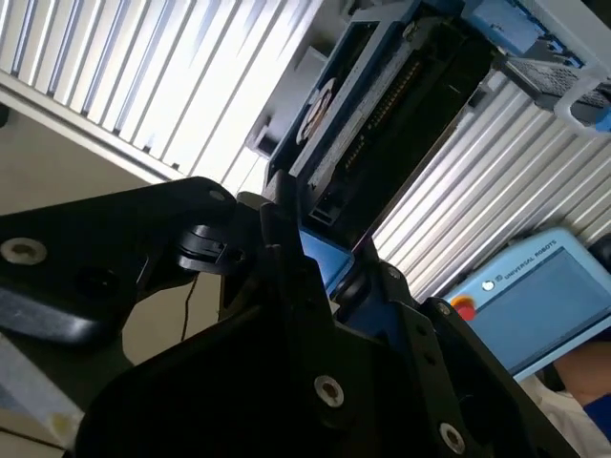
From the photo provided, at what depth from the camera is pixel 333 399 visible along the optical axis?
65 millimetres

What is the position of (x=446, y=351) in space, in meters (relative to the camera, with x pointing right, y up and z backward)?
(0.040, -0.035, -0.106)

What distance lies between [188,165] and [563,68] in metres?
0.41

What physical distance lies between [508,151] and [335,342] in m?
0.49

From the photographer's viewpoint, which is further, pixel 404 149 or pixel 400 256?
pixel 400 256

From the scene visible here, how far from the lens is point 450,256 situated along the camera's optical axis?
0.55m

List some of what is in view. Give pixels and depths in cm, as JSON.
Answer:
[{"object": "disk", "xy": [401, 86], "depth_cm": 12.5}]

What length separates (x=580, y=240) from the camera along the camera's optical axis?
53.9cm

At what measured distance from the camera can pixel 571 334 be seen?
57.6 centimetres

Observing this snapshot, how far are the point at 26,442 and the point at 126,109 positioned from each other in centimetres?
258.4

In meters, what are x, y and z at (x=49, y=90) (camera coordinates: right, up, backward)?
(-0.303, 0.164, -0.442)

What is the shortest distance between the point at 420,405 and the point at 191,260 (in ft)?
0.22

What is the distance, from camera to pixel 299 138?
0.20 metres

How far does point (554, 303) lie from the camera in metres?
0.55

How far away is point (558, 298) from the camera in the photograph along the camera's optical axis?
544mm

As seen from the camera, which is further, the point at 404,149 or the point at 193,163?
the point at 193,163

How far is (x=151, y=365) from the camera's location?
0.209ft
